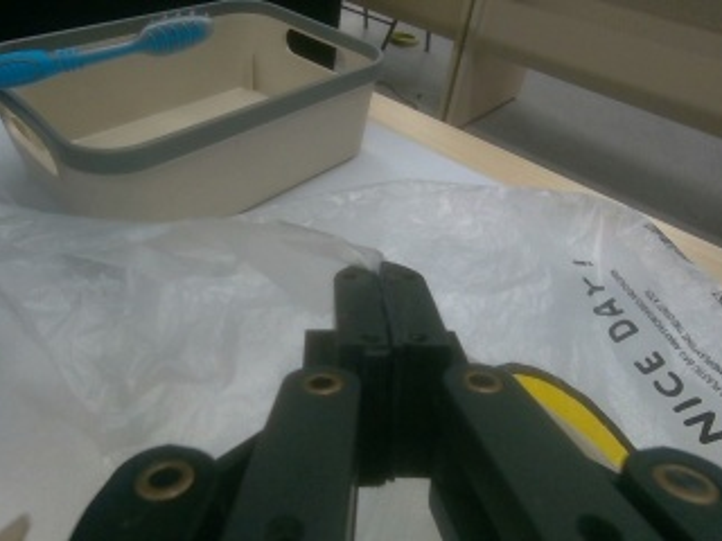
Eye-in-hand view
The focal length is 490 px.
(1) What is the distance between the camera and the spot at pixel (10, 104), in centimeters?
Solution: 29.8
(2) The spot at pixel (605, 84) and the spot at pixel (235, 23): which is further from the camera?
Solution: spot at pixel (605, 84)
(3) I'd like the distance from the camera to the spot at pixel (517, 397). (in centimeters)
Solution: 7.0
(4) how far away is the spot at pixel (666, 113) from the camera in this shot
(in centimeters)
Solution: 147.1
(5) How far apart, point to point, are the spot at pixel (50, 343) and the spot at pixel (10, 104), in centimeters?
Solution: 16.0
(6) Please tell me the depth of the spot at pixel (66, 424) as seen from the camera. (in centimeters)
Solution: 23.8
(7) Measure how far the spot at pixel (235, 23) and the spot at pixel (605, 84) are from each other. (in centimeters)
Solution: 139.4
